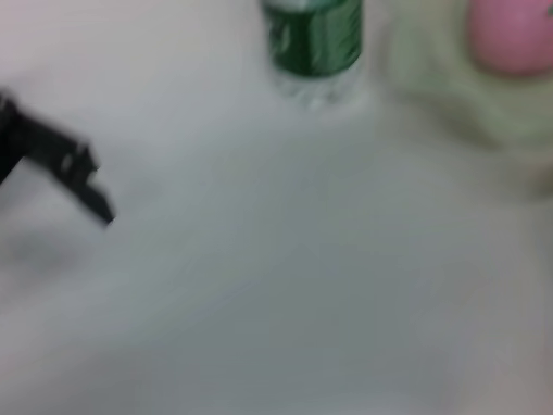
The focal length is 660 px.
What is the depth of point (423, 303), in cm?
35.0
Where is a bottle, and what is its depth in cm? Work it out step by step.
Position in the image: (316, 35)
Edges: (271, 54), (361, 54)
Span in the image = 361 − 271 = 90 px
Real span ≈ 5.3 cm
Distance = focal length × real span / span in the image = 660 × 5.3 / 90 = 38.9 cm
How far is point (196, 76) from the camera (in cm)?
44.2
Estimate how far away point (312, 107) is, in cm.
42.1
